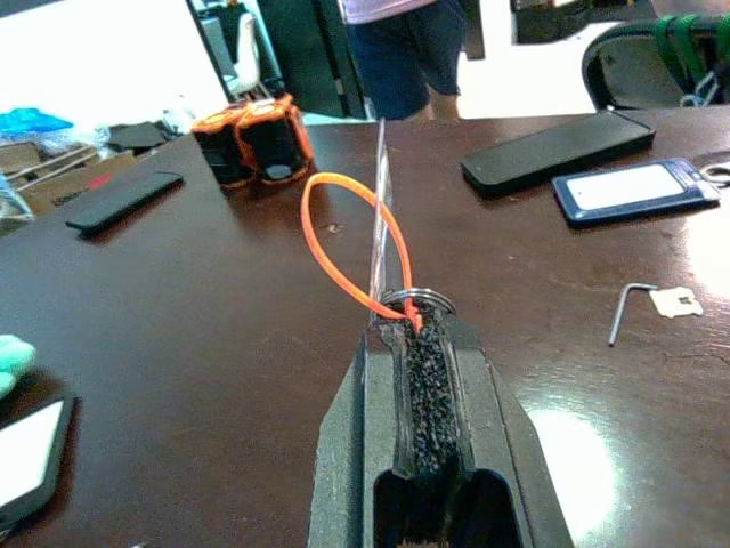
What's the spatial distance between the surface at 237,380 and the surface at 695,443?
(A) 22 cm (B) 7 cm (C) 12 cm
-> A
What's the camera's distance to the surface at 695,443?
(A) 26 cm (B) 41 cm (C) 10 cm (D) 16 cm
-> D
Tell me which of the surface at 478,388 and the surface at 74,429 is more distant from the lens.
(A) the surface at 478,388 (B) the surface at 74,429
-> B
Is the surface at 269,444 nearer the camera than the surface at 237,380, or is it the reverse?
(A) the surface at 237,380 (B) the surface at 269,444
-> B
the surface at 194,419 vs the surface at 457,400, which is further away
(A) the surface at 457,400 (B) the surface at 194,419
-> B
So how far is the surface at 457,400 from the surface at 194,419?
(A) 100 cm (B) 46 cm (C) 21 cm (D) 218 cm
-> C
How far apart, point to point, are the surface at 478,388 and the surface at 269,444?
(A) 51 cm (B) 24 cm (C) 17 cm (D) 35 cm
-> C
